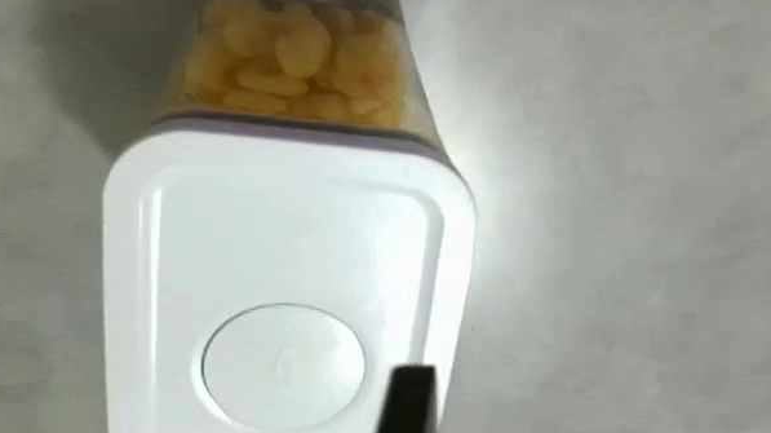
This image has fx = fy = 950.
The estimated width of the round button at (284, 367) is 4.9 cm.
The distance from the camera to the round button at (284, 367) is 29.5 cm.
